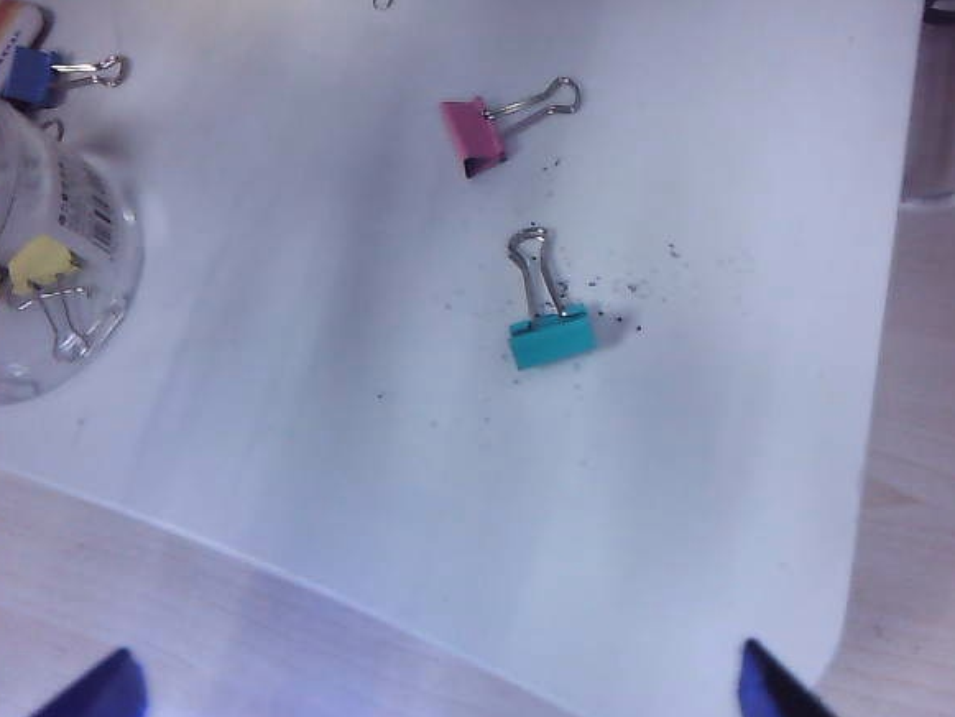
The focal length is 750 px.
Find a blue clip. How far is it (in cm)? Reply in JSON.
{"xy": [38, 76], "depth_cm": 31.0}
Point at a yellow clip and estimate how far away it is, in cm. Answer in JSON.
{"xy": [46, 259], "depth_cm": 24.8}
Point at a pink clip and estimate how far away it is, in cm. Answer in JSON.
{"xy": [477, 138], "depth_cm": 26.0}
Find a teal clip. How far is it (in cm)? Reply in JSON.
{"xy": [546, 339], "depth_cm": 22.9}
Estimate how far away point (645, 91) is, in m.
0.261
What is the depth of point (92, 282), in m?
0.272
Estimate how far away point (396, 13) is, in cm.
29.3
